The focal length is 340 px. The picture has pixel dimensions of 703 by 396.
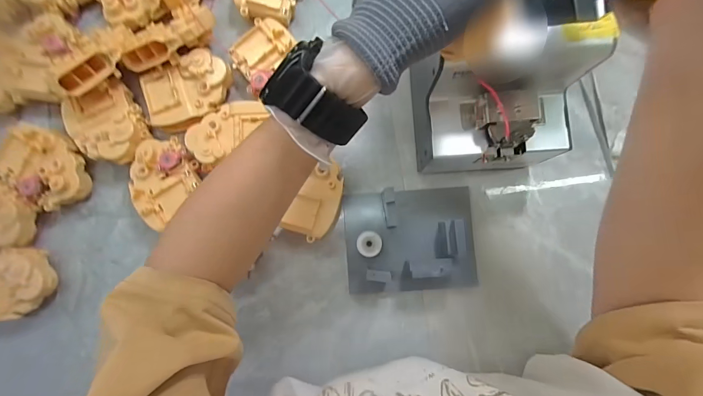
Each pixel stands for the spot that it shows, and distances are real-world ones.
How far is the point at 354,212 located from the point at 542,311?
0.745 feet

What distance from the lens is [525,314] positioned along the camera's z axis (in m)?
0.36

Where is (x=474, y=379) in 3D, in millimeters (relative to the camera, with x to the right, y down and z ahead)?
(103, 152, 285)

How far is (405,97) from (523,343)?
29.4cm

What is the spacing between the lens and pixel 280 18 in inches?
15.32

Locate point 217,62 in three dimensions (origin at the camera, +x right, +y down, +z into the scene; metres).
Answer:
(-0.148, -0.149, 0.377)

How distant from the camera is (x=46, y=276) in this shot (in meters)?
0.36

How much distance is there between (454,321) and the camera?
368 millimetres

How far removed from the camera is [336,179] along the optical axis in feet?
1.19

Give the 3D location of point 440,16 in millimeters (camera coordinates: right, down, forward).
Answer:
(43, -88, 165)

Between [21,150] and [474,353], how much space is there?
53.6 cm

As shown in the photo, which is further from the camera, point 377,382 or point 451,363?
point 451,363

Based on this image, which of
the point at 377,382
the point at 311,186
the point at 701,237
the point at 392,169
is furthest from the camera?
the point at 392,169

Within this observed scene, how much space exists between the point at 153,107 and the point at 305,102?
28.7cm

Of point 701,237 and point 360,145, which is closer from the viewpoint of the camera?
point 701,237

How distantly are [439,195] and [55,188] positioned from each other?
0.41m

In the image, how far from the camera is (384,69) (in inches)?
6.72

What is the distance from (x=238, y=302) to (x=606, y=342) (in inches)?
13.11

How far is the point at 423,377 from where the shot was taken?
1.029 ft

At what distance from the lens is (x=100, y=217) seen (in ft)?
1.28

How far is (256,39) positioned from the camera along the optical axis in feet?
1.25

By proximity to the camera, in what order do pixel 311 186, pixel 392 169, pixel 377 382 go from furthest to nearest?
pixel 392 169
pixel 311 186
pixel 377 382

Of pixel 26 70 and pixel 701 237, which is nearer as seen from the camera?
pixel 701 237
